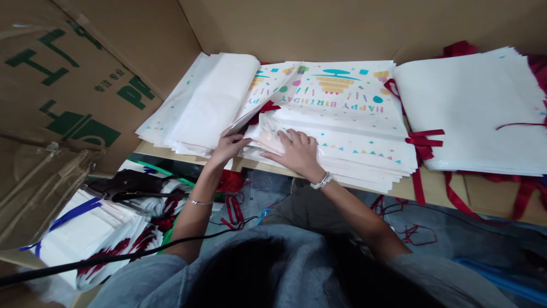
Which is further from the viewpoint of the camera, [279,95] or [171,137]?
[279,95]

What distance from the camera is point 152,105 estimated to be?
51.6cm

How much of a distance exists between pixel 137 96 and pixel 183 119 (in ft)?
0.54

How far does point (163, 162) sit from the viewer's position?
48.89 inches

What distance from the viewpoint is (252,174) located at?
1229mm

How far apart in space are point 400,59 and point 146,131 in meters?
0.88

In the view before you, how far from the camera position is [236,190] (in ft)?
3.55

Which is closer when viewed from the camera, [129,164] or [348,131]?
[348,131]

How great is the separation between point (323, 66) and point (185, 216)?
29.75 inches

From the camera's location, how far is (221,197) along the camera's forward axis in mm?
1128

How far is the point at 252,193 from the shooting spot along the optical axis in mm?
1188

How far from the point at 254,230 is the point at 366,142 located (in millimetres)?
401

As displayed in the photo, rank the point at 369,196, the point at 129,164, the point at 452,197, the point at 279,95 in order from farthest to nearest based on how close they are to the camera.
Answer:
the point at 369,196, the point at 129,164, the point at 279,95, the point at 452,197

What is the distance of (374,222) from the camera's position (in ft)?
1.22

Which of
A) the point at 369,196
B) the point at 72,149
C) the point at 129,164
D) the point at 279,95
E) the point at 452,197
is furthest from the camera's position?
the point at 369,196

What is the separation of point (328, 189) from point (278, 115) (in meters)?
0.29

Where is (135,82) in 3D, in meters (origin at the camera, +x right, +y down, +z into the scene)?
(-0.394, -0.272, 0.432)

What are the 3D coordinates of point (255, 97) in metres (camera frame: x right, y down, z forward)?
(-0.064, -0.266, 0.577)

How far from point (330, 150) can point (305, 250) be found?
27.7 centimetres

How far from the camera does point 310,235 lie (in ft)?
1.55

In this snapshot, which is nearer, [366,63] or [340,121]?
[340,121]

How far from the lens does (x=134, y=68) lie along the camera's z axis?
1.347 feet

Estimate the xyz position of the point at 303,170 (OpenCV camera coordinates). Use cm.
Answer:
(6.6, 4.7, 39.4)
